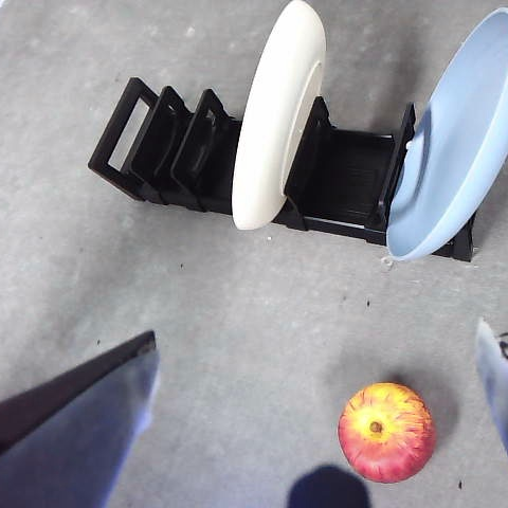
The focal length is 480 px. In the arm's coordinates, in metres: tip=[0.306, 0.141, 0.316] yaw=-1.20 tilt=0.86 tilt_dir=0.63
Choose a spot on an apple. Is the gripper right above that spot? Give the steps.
Apple: pixel (386, 432)
Going straight down, the gripper lands at: (412, 429)
Offset right in the picture ≈ -0.019 m
Offset up in the picture ≈ -0.001 m
Picture right, in the arm's axes = (cos(yaw), sin(yaw)) = (cos(-1.20), sin(-1.20)) = (0.362, -0.932)
Picture up, in the arm's axes = (-sin(yaw), cos(yaw)) = (0.932, 0.362)
Move = offset right × picture right + offset up × picture up = -0.019 × (0.362, -0.932) + (-0.001) × (0.932, 0.362) = (-0.008, 0.017) m
Goal = tip + move = (0.306, 0.141) + (-0.008, 0.017) = (0.298, 0.158) m
Distance to move = √((-0.008)² + 0.017²) = 0.019 m
Lined up (within 0.02 m)? 0.019 < 0.02, so yes
